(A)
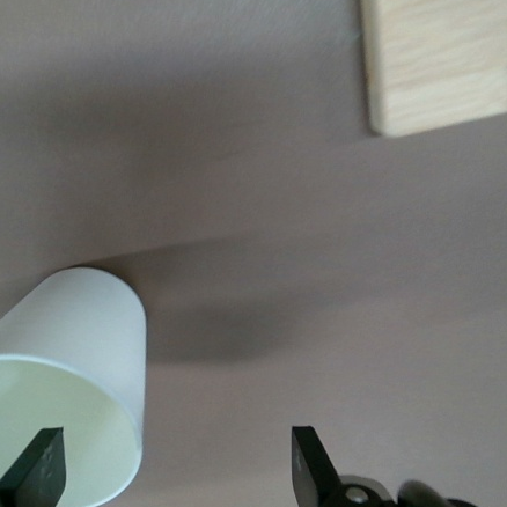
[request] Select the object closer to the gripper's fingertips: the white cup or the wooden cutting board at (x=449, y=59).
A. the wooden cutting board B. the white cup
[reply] B
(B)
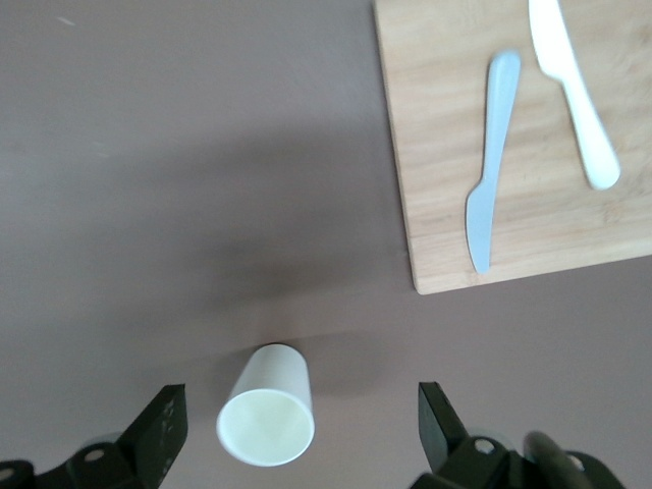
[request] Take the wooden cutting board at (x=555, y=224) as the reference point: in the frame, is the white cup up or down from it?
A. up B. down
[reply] B
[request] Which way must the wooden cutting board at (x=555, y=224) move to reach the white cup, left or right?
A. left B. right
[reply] A
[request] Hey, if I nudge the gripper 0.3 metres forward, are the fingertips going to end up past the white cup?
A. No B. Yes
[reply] B
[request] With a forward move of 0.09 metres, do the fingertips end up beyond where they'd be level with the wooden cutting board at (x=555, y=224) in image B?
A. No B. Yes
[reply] A
